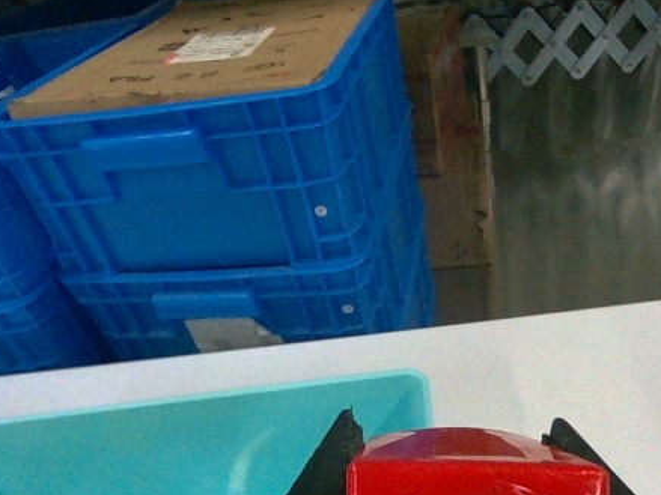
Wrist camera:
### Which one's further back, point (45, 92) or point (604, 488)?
point (45, 92)

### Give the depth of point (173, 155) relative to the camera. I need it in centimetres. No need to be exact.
51

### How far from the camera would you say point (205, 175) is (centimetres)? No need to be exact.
53

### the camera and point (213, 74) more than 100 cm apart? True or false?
false

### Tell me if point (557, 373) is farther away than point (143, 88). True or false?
false

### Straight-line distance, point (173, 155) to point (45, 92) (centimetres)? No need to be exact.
17

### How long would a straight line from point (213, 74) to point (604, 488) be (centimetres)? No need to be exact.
58

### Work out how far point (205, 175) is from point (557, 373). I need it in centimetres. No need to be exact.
33

